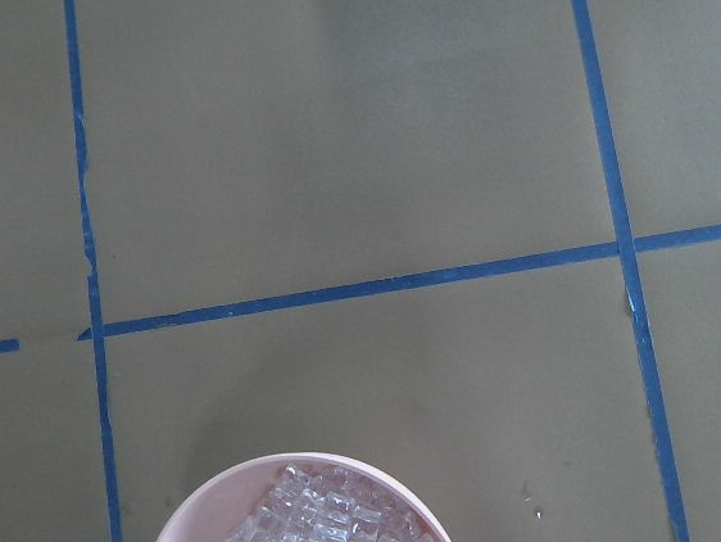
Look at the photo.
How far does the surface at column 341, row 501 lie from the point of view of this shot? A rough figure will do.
39 cm
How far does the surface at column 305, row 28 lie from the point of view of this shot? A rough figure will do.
46 cm
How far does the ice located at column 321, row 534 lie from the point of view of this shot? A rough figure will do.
38 cm
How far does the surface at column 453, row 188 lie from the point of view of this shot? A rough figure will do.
43 cm
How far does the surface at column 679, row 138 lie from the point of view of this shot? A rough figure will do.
41 cm
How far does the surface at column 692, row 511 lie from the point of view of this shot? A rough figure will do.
39 cm
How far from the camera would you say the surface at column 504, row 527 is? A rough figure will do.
41 cm
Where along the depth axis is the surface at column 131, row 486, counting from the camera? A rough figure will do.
46 cm
